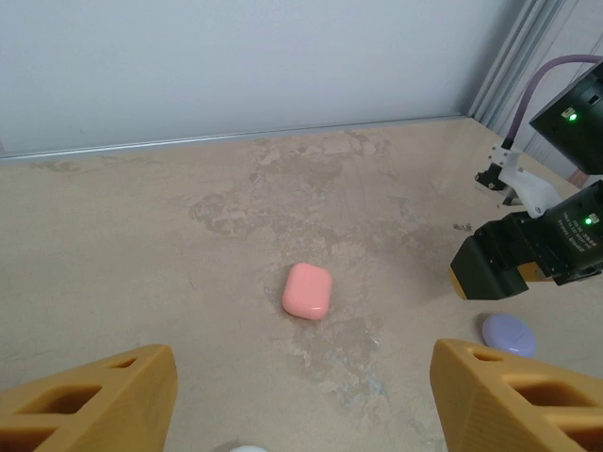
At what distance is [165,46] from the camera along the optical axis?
1.726ft

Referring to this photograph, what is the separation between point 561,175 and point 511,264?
0.56 m

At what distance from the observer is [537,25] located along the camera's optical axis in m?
0.71

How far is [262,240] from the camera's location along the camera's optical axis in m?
0.42

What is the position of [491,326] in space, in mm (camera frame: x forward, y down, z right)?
(363, 102, 193)

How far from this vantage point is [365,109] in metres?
0.78

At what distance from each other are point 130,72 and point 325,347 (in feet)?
1.54

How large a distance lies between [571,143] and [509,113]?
0.63 meters

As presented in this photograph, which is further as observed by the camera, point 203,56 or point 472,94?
point 472,94

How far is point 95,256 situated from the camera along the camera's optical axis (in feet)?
1.19

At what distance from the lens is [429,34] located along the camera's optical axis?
0.72 m

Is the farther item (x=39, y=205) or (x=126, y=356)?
(x=39, y=205)

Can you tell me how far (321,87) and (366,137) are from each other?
0.14 m

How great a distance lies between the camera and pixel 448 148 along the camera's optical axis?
0.68m

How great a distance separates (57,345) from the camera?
0.960ft

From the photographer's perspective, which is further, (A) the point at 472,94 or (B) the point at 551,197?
(A) the point at 472,94

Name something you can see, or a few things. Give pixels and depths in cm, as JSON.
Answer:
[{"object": "pink case", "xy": [307, 290], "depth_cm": 35.2}, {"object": "purple case", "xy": [509, 333], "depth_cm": 35.6}]

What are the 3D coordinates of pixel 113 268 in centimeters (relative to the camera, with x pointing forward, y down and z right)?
(35.5, 4.4, -17.9)
